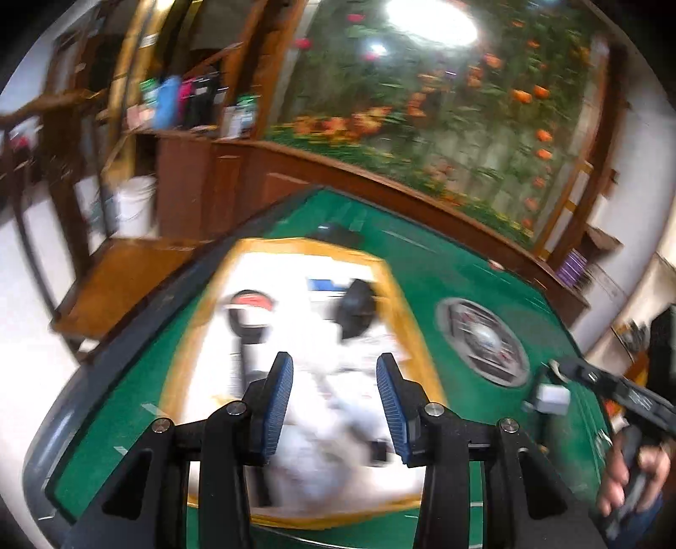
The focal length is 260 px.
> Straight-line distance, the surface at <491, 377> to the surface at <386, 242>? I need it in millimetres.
326 mm
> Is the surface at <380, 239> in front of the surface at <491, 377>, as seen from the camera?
No
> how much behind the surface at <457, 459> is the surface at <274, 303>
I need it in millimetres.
196 mm
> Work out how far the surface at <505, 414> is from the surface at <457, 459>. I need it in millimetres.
274 mm
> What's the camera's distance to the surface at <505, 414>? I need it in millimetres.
236 mm
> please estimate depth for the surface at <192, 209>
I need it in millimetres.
1312 mm
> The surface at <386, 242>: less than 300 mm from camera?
No
